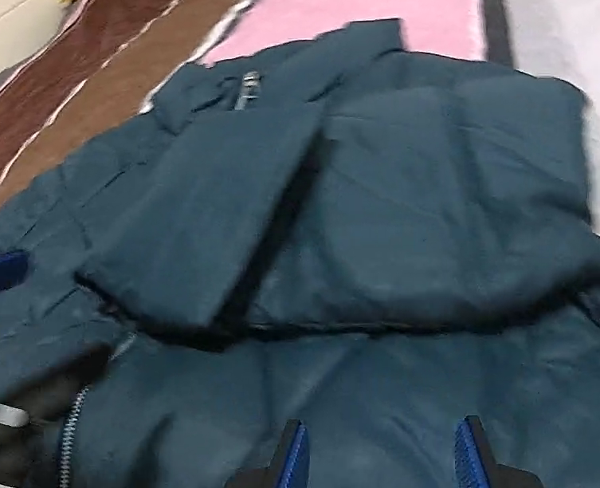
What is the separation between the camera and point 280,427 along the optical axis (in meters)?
0.186

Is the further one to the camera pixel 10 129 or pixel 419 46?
pixel 10 129

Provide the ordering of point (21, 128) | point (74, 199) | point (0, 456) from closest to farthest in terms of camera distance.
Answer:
point (0, 456)
point (74, 199)
point (21, 128)

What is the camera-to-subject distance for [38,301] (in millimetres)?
322

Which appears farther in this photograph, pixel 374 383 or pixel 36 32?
pixel 36 32

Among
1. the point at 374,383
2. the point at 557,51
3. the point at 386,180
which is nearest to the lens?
the point at 374,383

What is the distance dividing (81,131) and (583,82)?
0.601 m

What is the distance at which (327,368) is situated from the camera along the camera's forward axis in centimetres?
20.1

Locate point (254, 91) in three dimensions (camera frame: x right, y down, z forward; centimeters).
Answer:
(-4.3, -13.4, 41.2)

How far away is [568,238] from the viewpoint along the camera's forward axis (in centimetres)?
18.4

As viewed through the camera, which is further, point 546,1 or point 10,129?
point 10,129

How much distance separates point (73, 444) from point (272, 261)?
5.47 inches

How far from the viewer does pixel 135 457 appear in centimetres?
19.5

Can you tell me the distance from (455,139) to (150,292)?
18.0 cm

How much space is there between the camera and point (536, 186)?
0.213 metres

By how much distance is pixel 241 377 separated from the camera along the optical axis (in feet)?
0.695

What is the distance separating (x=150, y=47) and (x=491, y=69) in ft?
2.246

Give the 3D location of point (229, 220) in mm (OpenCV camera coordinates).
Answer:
(-36, -12, 245)

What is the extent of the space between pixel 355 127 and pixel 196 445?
19.7 cm

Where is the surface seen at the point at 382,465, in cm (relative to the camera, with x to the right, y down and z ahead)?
(2.8, 7.9, 16.0)

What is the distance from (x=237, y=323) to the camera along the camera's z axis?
0.746 ft

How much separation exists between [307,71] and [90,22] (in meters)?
1.052

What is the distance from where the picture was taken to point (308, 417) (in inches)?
7.31
